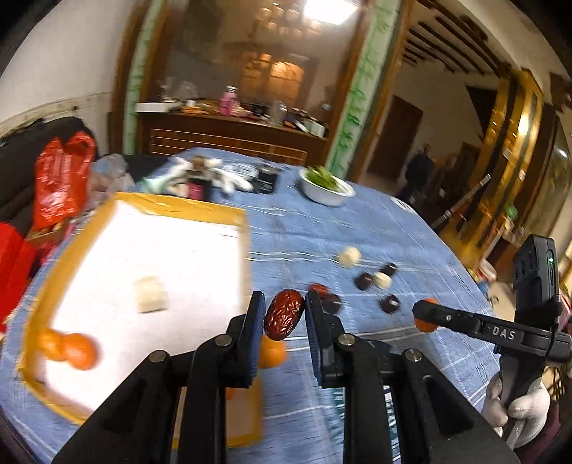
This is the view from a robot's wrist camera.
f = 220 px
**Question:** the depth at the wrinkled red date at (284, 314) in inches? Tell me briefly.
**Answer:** Close to 4.4 inches.

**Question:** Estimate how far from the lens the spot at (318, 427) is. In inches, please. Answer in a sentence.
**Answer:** The camera is 5.5 inches from the spot at (318, 427).

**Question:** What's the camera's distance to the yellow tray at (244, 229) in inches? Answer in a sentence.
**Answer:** It's roughly 12.3 inches from the lens.

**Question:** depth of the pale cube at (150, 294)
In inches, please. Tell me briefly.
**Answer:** About 7.1 inches.

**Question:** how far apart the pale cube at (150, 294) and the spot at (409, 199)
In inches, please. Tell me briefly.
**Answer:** Somewhere around 140.8 inches.

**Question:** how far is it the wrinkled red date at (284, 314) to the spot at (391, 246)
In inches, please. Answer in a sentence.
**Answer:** I'd say 16.8 inches.

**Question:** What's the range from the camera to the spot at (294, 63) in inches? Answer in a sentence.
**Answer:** The spot at (294, 63) sits about 40.6 inches away.

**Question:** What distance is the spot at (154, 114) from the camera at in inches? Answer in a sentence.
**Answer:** I'd estimate 38.3 inches.

